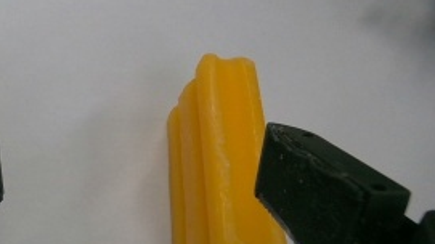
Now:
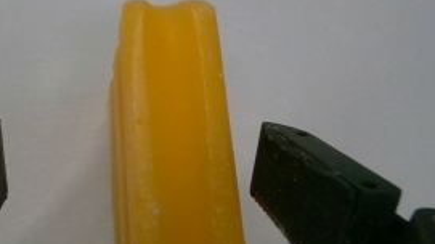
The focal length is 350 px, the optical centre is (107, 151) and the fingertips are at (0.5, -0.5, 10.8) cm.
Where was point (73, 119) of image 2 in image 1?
[140, 134]
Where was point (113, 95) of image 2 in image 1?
[177, 117]
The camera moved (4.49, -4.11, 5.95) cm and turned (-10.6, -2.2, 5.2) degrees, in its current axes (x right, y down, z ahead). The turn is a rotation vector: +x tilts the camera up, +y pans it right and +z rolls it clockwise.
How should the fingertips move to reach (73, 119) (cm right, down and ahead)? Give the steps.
Match in image 1: (140, 134)
Lens distortion: small
Corrected for the turn = (140, 134) rotated by (10.6, 2.2, -5.2) degrees = (150, 64)
Shift in x = 150 − 73 = 77 px
Pixels from centre = 150 − 107 = 43 px
Depth = (focal length × move right − pixels from centre × move ahead) ÷ shift = (350 × 4.49 − 43 × 5.95) ÷ 77 = (1571.5 − 255.85) ÷ 77 = 1315.65 ÷ 77 = 17.1 cm
Right of the camera = (x − centre x) × depth ÷ focal length = (73 − 107) × 17.1 ÷ 350 = -1.7 cm
Down from the camera = (y − centre y) × depth ÷ focal length = (119 − 151) × 17.1 ÷ 350 = -1.6 cm
Offset = (right, down, depth) − fingertips = (-1.7, -1.6, 17.1) − (0.5, -0.5, 10.8) = (-2.2, -1.1, 6.3) cm
Between the fingers? no
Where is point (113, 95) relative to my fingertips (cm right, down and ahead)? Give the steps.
Match in image 1: (177, 117)
Lens distortion: small
Corrected for the turn = (177, 117) rotated by (10.6, 2.2, -5.2) degrees = (187, 42)
Shift in x = 187 − 113 = 74 px
Pixels from centre = 187 − 107 = 80 px
Depth = (focal length × move right − pixels from centre × move ahead) ÷ shift = (350 × 4.49 − 80 × 5.95) ÷ 74 = (1571.5 − 476) ÷ 74 = 1095.5 ÷ 74 = 14.8 cm
Right of the camera = (x − centre x) × depth ÷ focal length = (113 − 107) × 14.8 ÷ 350 = 0.3 cm
Down from the camera = (y − centre y) × depth ÷ focal length = (95 − 151) × 14.8 ÷ 350 = -2.4 cm
Offset = (right, down, depth) − fingertips = (0.3, -2.4, 14.8) − (0.5, -0.5, 10.8) = (-0.2, -1.9, 4.0) cm
Between the fingers? no
